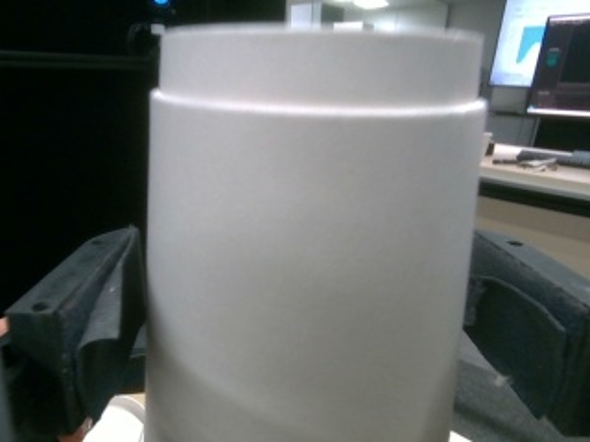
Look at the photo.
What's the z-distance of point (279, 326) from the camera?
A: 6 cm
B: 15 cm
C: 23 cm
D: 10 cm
A
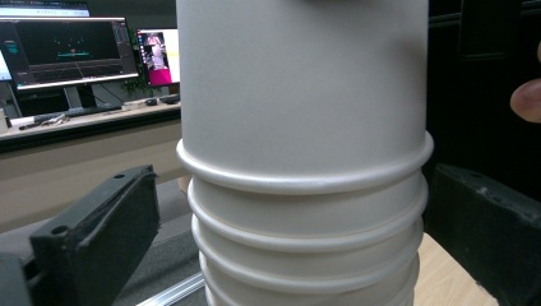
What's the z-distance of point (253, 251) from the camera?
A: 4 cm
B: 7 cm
B
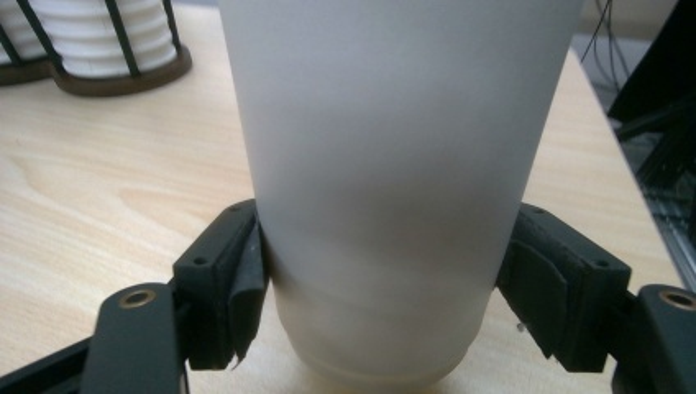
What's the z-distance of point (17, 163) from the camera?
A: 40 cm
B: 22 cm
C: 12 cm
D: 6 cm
B
